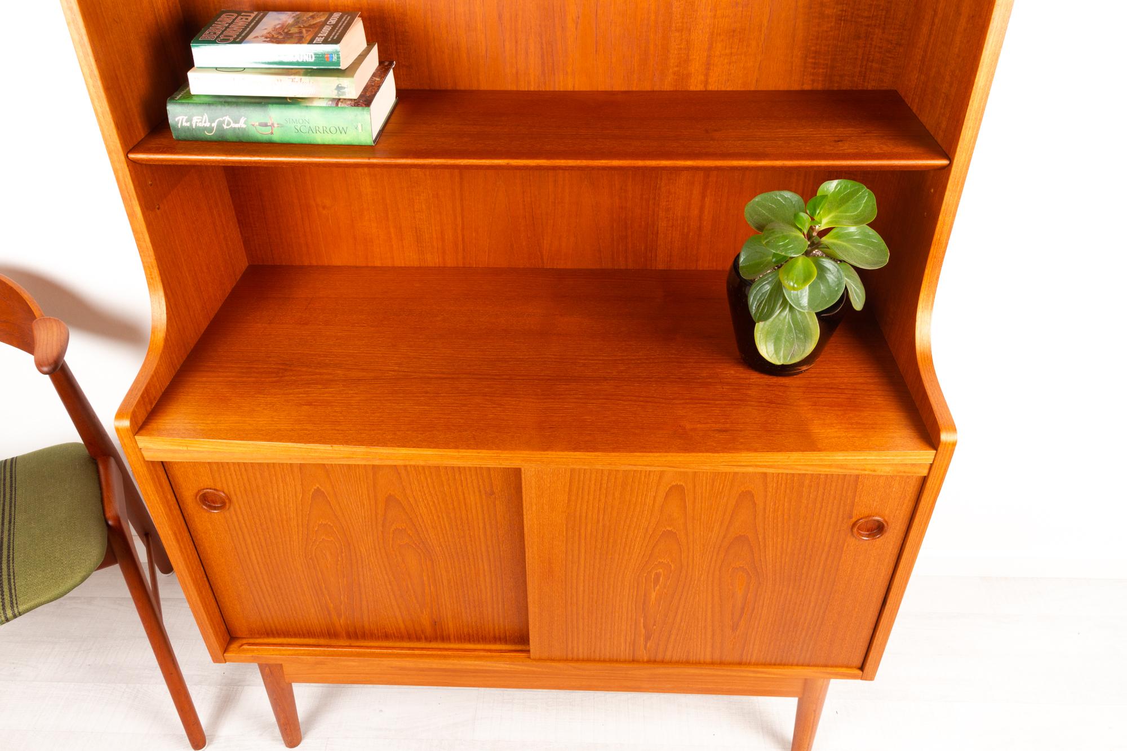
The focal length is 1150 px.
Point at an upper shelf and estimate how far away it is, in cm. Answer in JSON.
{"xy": [608, 134], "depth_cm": 129.6}
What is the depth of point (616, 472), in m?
1.32
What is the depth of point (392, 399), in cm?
136.3
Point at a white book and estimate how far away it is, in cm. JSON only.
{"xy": [287, 80], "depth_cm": 123.7}
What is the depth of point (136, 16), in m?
1.26
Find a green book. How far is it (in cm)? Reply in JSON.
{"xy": [285, 115], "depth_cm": 125.3}
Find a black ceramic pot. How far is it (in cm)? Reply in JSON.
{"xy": [748, 327], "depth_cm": 136.4}
